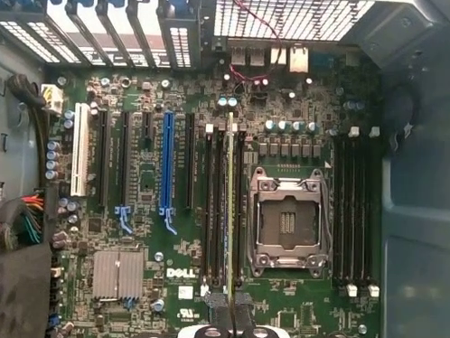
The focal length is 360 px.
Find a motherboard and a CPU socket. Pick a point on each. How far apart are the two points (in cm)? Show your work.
Motherboard: at (208, 184), depth ~ 33.8 cm
CPU socket: at (288, 228), depth ~ 33.7 cm
Offset across the image ~ 8.7 cm
Depth offset = 33.8 - 33.7 = 0.1 cm
Total distance = sqrt(offset across the image**2 + depth offset**2) = sqrt(8.7**2 + 0.1**2) = 8.7 cm
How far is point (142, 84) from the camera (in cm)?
34.5
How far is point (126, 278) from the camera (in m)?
0.325
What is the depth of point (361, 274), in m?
0.335
